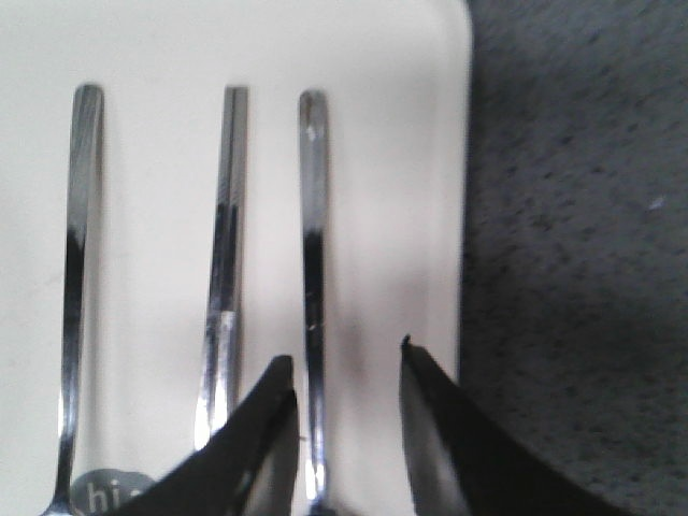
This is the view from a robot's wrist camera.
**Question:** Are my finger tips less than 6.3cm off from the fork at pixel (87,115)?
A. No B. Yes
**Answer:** A. No

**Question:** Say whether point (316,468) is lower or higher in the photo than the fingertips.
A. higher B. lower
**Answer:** B. lower

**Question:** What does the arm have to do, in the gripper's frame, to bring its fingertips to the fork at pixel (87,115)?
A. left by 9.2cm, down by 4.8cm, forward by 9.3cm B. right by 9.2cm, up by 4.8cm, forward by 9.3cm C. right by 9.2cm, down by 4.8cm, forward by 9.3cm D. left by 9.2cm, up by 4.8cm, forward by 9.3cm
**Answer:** D. left by 9.2cm, up by 4.8cm, forward by 9.3cm

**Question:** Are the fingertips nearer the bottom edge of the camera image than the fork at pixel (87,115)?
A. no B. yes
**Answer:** B. yes

